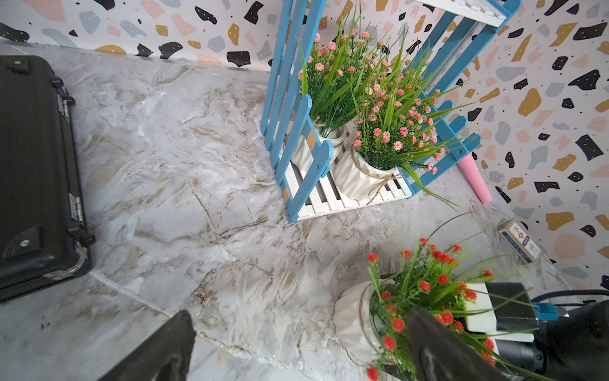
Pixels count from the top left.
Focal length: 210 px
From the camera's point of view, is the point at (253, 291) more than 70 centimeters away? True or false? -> false
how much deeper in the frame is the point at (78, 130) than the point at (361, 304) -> 6.4 centimeters
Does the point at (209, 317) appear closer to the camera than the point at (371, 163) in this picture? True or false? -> true
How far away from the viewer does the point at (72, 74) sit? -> 36.6 centimeters
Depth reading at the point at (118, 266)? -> 26.0 centimeters
